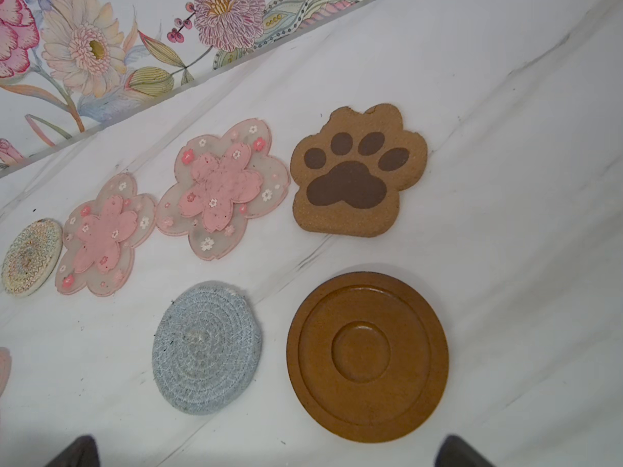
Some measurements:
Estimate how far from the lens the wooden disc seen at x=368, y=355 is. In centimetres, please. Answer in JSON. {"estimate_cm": 24.0}
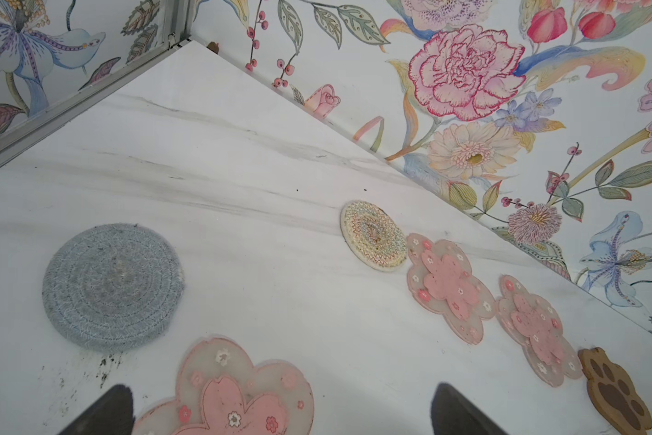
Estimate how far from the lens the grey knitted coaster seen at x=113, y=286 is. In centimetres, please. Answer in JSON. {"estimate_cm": 26.2}
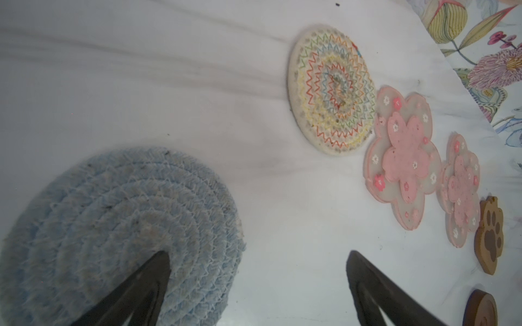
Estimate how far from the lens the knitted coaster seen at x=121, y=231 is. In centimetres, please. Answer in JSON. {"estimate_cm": 9.5}
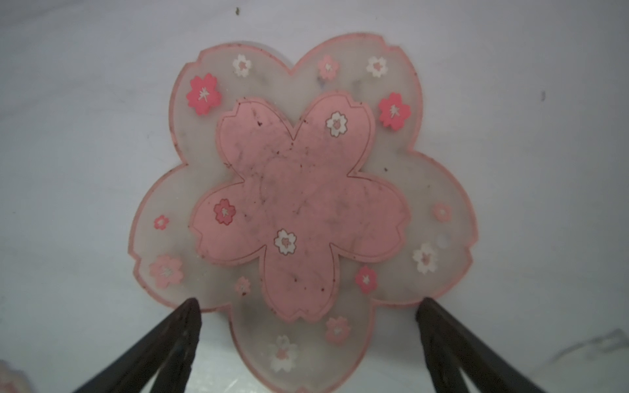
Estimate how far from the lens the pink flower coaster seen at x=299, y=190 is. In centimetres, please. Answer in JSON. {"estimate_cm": 10.3}
